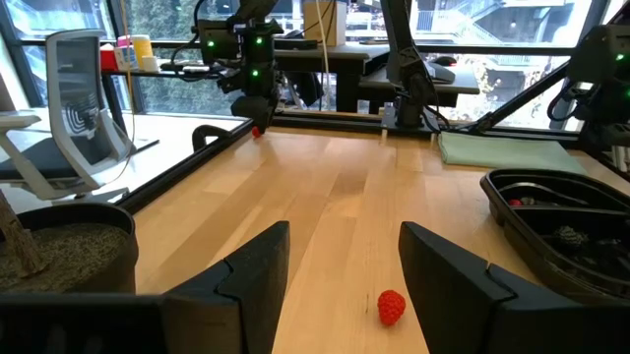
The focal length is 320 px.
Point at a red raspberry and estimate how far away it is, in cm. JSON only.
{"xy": [393, 305], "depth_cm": 28.1}
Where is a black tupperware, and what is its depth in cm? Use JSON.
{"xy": [561, 231], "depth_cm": 36.4}
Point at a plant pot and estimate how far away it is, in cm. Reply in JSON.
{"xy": [62, 250], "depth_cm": 23.4}
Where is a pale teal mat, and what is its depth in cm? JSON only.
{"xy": [497, 150], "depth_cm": 64.5}
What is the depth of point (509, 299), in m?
0.059
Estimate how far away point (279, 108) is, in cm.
89.8
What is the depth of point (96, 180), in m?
1.691
